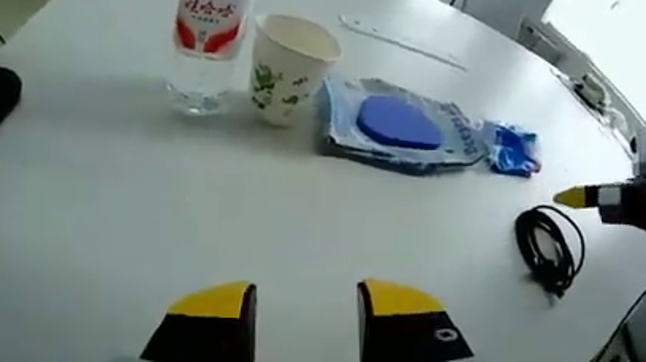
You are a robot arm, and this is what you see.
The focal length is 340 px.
Looking at the picture, what's the actual width of the paper cup? Report lengths in cm. Answer: 5.9 cm
Please tell me how long the paper cup is. Report lengths in cm. Answer: 9.0 cm
Quick check: how far is the paper cup near (292, 68) from the white table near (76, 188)? Report lengths in cm. Answer: 17.7 cm
Which one's further back, the small blue packet or the blue disc? Answer: the small blue packet
